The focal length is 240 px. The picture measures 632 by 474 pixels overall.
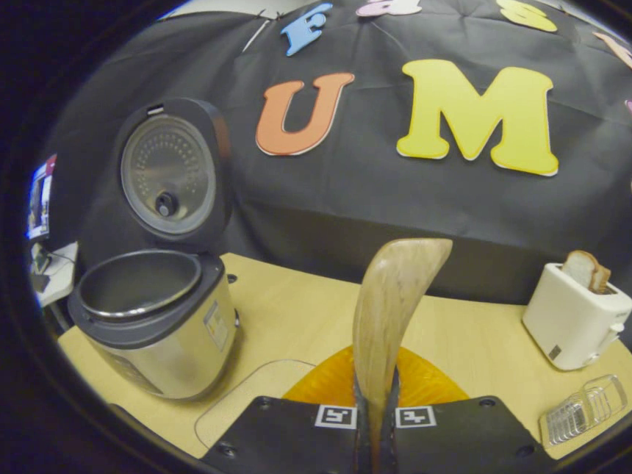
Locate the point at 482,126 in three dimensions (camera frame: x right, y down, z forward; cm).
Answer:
(32.3, -27.8, 36.6)

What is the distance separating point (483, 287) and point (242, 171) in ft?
2.693

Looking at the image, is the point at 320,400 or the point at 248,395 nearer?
the point at 320,400

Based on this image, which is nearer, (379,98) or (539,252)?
(539,252)

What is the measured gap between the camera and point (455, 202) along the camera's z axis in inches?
17.12

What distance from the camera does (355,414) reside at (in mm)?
61

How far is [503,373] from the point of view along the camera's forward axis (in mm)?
221

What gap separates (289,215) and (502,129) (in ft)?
1.953

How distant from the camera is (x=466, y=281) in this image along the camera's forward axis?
460 millimetres

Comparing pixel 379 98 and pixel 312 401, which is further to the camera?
pixel 379 98

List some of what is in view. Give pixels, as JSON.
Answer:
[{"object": "rice cooker", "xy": [151, 323]}, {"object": "clear rice box", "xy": [245, 387]}]

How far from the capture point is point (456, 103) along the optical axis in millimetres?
389

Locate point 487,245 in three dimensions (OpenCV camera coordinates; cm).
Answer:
(35.0, 1.2, 40.8)

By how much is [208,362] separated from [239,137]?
79.5 cm

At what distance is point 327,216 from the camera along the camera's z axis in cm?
62.0

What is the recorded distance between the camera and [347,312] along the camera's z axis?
46.0cm

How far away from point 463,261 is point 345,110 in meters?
0.516

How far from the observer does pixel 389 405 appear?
0.069 meters
